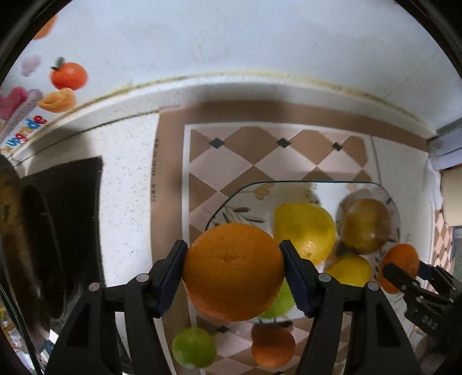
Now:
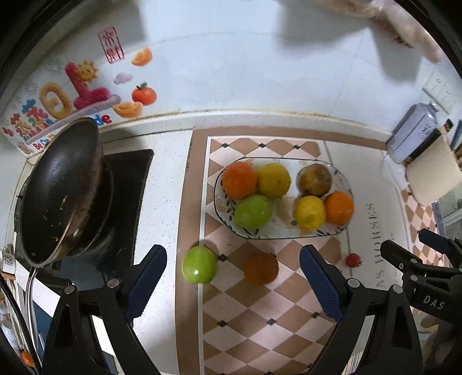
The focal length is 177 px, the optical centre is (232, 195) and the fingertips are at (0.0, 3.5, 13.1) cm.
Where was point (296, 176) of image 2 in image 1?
[338, 208]
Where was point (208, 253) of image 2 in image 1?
[204, 340]
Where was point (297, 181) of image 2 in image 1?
[338, 218]
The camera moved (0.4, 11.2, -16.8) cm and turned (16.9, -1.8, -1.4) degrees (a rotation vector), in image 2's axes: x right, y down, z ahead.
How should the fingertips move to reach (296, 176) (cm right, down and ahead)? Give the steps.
Same point in image 1: (338, 208)
Lens distortion: noticeable, but triangulation still works here
Without the rotation = (338, 208) rotated by (-16.9, 1.8, 1.4) degrees = (353, 267)
Shift in y = 267 - 176 = 91 px
Pixels from centre = 267 - 195 = 72 px
Depth = (focal length · move down - pixels from centre · move ahead) / shift = (177 · 11.2 - 72 · (-16.8)) / 91 = (1982.4 - (-1209.6)) / 91 = 3192 / 91 = 35.1 cm
Right of the camera ≈ 13.5 cm
Down from the camera ≈ -4.0 cm
Offset = (right, down, depth) - fingertips = (13.5, -4.0, 35.1) - (0.0, 3.5, 13.1) = (13.5, -7.5, 22.0) cm
Between the fingers? no
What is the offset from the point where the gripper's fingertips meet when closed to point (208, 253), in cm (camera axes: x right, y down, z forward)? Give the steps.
Same point in image 1: (204, 340)
Lens distortion: too large to triangulate
Depth ≈ 26.0 cm
Right of the camera ≈ -3.6 cm
Down from the camera ≈ 8.8 cm
Offset = (right, down, depth) - fingertips = (-3.6, 8.8, 26.0) - (0.0, 3.5, 13.1) = (-3.6, 5.3, 12.9) cm
Between the fingers? no
